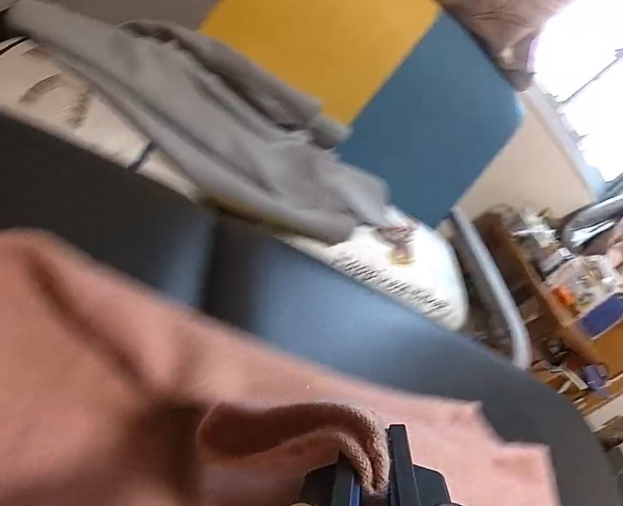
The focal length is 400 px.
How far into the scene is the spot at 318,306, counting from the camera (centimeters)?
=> 34.7
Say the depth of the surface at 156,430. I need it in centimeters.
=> 16.2
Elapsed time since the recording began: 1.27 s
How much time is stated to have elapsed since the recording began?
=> The stated elapsed time since the recording began is 1.27 s.
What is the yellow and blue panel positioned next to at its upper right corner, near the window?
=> A brownish-pink fabric item
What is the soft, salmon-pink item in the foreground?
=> A piece of fabric
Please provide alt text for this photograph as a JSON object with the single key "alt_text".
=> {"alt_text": "A tilted view of a black gripper holding a fold of pink fabric on a dark padded surface, with grey cloth and a cluttered shelf in the background."}
